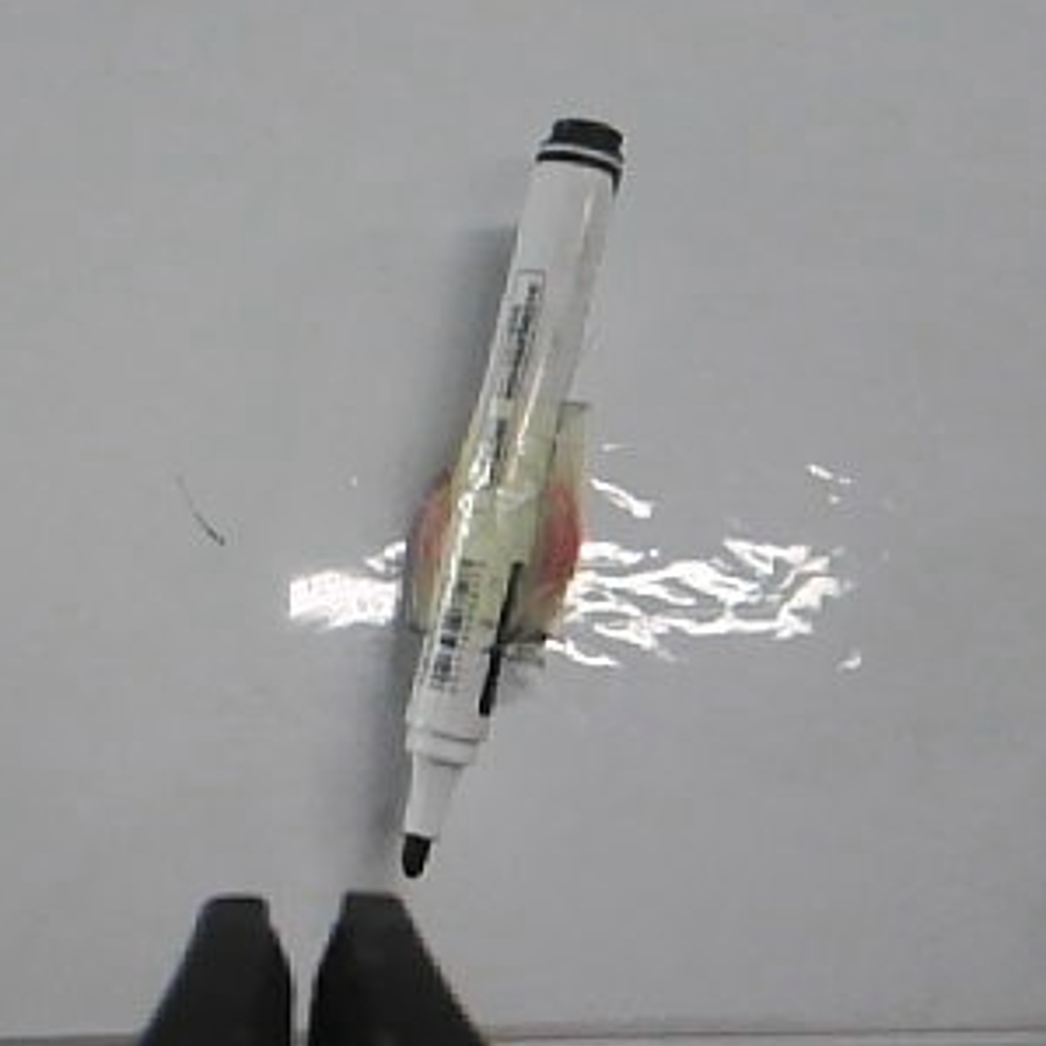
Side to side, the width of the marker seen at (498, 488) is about 16 millimetres.
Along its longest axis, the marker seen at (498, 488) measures 139 millimetres.
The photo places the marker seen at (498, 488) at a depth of 304 millimetres.
